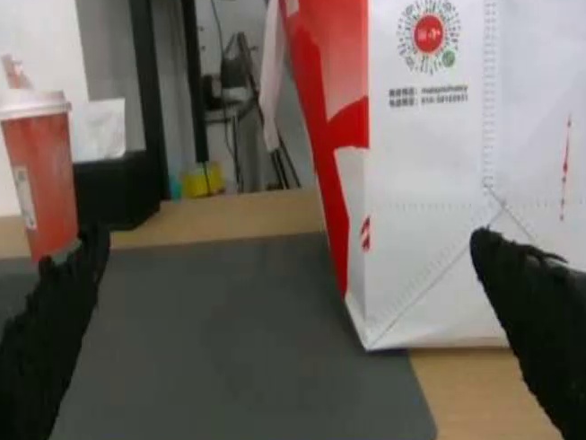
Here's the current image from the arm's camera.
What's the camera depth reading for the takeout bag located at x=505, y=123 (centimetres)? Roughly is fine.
Approx. 35 cm.
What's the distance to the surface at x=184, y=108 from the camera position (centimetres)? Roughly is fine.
Approx. 152 cm.
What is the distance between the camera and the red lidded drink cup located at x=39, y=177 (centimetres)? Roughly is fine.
Approx. 51 cm.
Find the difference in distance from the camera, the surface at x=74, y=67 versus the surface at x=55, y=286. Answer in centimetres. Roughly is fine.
Approx. 81 cm.
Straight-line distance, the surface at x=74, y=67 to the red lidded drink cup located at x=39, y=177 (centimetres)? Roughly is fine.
Approx. 47 cm.
